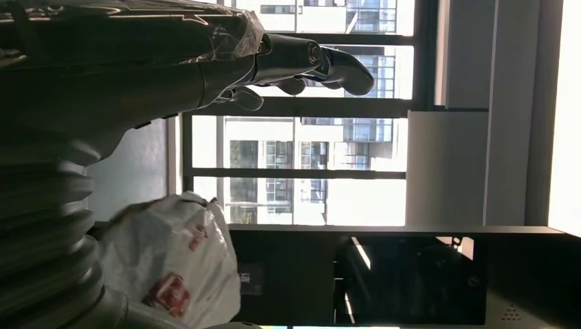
Checking: how far is the spot at pixel (422, 246) from my camera right now? Give it in millimetres.
419 mm
What's the camera's distance to the spot at pixel (395, 242)? Give it in millimetres.
421 mm
How far away from the viewer does the spot at pixel (332, 297) sit? Give it in millimetres.
428 mm
Could you work out the distance between the spot at pixel (239, 244) and the spot at pixel (322, 243)? Give it in millimetres.
123 mm
Measure the spot at pixel (332, 297) to the spot at pixel (411, 303), straight line. Give it in millimetres.
112 mm
More than 700 mm between the camera and the spot at pixel (495, 307)? Yes or no?
no
